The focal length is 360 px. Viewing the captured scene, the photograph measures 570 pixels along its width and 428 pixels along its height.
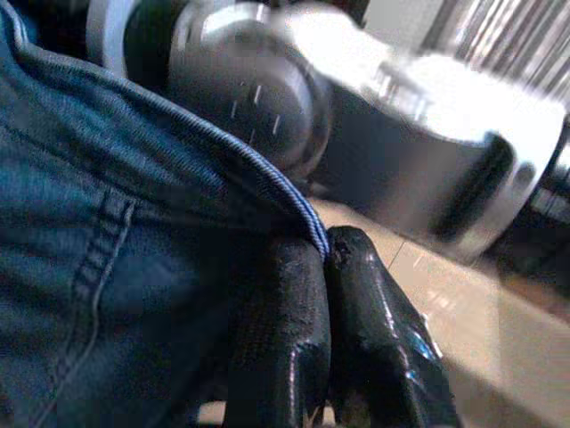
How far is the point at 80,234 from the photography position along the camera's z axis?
4.88 inches

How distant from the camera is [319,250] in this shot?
0.081 meters

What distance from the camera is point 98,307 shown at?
0.127 metres

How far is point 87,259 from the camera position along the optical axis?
0.126m

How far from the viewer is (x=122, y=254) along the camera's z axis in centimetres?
12.0

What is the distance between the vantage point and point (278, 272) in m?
0.068

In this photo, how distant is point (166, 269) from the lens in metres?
0.113

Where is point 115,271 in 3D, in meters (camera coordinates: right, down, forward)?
(-0.058, 0.019, 0.121)

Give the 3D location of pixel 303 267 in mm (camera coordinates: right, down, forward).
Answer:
(3, 10, 69)

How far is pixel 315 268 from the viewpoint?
2.77 inches

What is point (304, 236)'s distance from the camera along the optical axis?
0.286 feet
